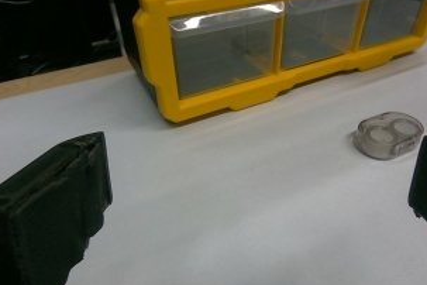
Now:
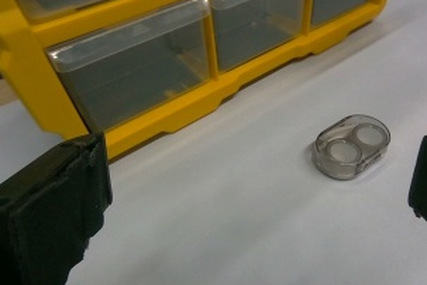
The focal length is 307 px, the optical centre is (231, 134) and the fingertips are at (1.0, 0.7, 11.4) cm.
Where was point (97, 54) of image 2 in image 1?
[201, 29]
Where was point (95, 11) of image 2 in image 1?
out of view
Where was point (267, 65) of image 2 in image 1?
[319, 71]
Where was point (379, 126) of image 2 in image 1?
[414, 121]
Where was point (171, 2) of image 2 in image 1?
[256, 2]
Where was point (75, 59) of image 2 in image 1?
[185, 29]
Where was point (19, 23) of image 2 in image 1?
out of view
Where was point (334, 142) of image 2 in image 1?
[374, 128]
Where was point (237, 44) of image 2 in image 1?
[296, 51]
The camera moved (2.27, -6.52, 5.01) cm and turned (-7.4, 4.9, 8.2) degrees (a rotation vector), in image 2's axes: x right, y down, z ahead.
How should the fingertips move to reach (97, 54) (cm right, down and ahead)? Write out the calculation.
In image 1: (201, 29)
Lens distortion: small
Without the rotation = (201, 29) rotated by (7.4, -4.9, -8.2) degrees = (153, -12)
Shift in y = -12 − 54 = -66 px
Pixels from centre = -12 − 134 = -146 px
Depth = (focal length × move down − pixels from centre × move ahead) / shift = (307 × (-6.52) − (-146) × 5.01) / (-66) = (-2001.64 − (-731.46)) / (-66) = -1270.18 / (-66) = 19.2 cm
Right of the camera = (x − centre x) × depth / focal length = (97 − 231) × 19.2 / 307 = -8.4 cm
Down from the camera = (y − centre y) × depth / focal length = (54 − 134) × 19.2 / 307 = -5.0 cm
Offset = (right, down, depth) − fingertips = (-8.4, -5.0, 19.2) − (1.0, 0.7, 11.4) = (-9.4, -5.7, 7.8) cm
Is that point where the fingertips would close? no
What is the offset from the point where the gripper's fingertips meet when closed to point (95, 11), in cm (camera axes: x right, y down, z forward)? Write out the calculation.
In image 1: out of view, so can't triangulate
Depth ≈ 18.4 cm
Right of the camera = (x − centre x) × depth / focal length = (95 − 231) × 18.4 / 307 = -8.2 cm
Down from the camera = (y − centre y) × depth / focal length = (11 − 134) × 18.4 / 307 = -7.4 cm
Offset = (right, down, depth) − fingertips = (-8.2, -7.4, 18.4) − (1.0, 0.7, 11.4) = (-9.2, -8.1, 7.0) cm
Is that point where the fingertips would close? no
